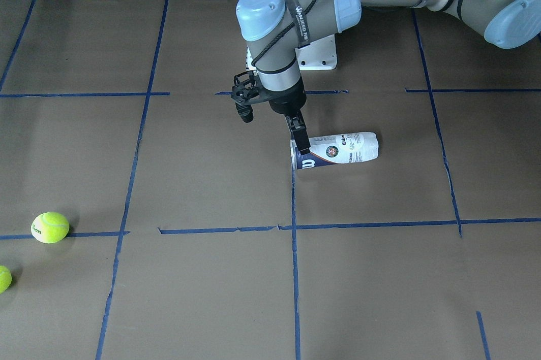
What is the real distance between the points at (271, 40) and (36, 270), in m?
0.715
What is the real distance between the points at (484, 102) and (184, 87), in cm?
85.6
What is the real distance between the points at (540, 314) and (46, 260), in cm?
110.3
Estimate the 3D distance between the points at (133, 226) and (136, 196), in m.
0.076
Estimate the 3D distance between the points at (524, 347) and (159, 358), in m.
0.761
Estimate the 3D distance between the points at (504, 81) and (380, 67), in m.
0.376
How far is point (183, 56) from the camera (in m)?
1.027
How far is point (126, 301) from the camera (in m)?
0.751
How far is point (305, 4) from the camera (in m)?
0.552
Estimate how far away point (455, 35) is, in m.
1.118
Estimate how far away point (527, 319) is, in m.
0.773
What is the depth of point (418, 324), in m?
0.757
